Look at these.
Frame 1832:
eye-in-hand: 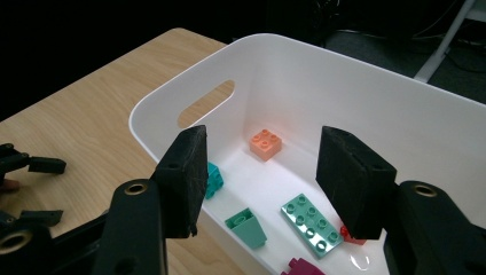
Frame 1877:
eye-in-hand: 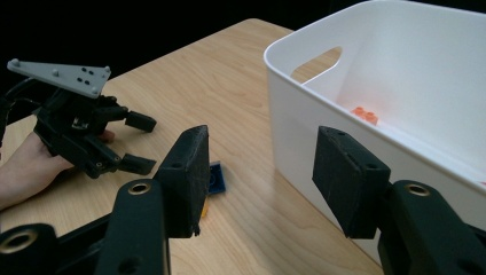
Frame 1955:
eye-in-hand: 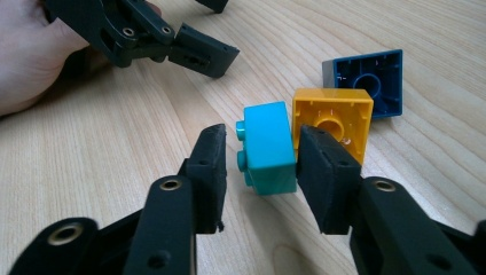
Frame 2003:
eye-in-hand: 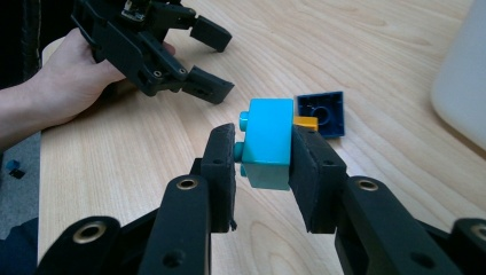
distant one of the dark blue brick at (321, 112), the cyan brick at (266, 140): the dark blue brick
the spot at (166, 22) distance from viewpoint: 23 cm
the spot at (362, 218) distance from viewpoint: 6 cm
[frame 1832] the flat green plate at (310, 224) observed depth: 26 cm
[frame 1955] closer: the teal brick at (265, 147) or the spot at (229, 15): the teal brick at (265, 147)
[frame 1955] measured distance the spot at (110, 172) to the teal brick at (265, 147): 10 cm
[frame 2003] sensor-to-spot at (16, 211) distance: 100 cm
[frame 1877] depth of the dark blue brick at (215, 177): 28 cm
